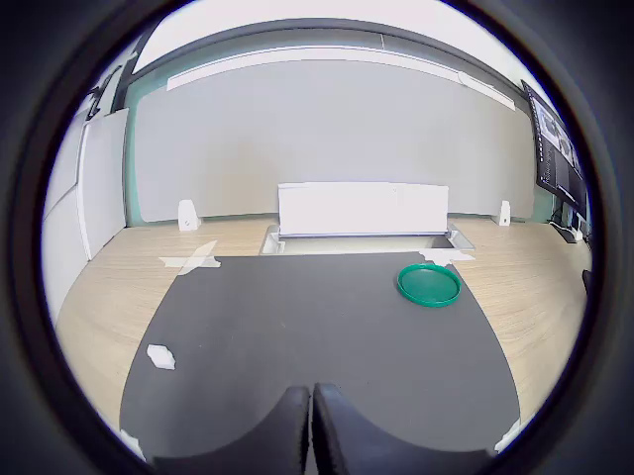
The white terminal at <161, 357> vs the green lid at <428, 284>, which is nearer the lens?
Weighing the white terminal at <161, 357> against the green lid at <428, 284> for camera distance, the nearer is the white terminal.
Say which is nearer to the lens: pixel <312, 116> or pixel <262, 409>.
When pixel <312, 116> and pixel <262, 409> are compared by distance to the camera, the closer is pixel <262, 409>.
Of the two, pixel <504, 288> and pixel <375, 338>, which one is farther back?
Of pixel <504, 288> and pixel <375, 338>, the camera is farther from pixel <504, 288>.
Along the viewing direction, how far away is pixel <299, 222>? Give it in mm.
The camera sees pixel <299, 222> at a depth of 485 mm.
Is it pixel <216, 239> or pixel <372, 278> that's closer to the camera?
Of pixel <216, 239> and pixel <372, 278>, the shallower in depth is pixel <372, 278>.
